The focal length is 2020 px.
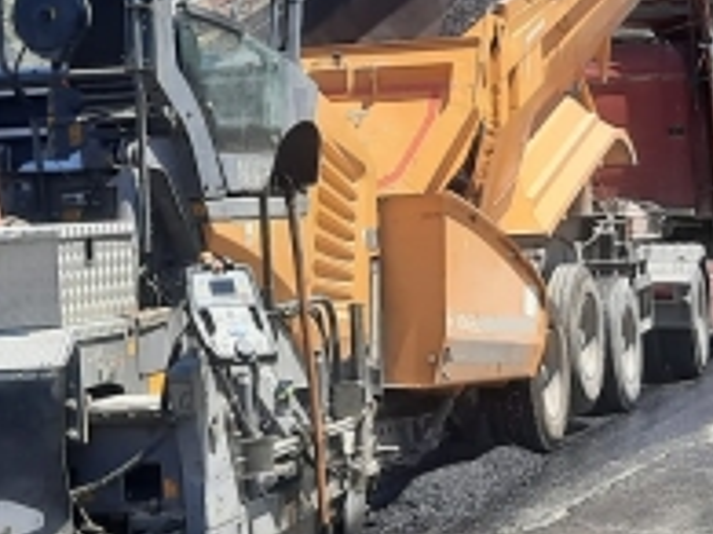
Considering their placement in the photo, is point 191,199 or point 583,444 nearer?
point 191,199

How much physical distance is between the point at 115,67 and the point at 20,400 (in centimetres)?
141

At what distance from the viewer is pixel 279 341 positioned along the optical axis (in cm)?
702

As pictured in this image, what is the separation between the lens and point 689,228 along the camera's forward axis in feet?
51.5

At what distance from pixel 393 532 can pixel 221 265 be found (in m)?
1.98

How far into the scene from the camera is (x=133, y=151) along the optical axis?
22.6 feet

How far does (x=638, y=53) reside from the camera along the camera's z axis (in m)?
15.5

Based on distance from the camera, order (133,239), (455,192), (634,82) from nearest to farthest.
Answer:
(133,239)
(455,192)
(634,82)

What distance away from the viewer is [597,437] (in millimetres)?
11690

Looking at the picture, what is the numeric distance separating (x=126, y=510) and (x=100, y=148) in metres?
1.46

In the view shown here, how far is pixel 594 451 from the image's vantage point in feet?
36.3

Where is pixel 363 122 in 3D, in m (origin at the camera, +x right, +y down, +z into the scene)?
(0.04, -0.71, 9.96)

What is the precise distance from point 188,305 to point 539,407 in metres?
4.90

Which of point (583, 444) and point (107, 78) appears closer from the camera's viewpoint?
point (107, 78)

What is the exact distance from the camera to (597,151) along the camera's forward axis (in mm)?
12745

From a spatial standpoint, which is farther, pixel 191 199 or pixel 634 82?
pixel 634 82

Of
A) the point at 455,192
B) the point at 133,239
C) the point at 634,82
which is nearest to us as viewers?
the point at 133,239

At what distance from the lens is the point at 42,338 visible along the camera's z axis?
6068 mm

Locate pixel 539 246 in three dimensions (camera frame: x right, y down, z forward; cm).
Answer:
(102, -11, 1122)

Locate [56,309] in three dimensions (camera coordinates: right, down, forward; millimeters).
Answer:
(-894, 125, 6104)

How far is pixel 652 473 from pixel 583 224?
8.93ft

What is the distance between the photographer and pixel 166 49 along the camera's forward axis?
681cm

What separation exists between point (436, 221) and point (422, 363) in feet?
2.13
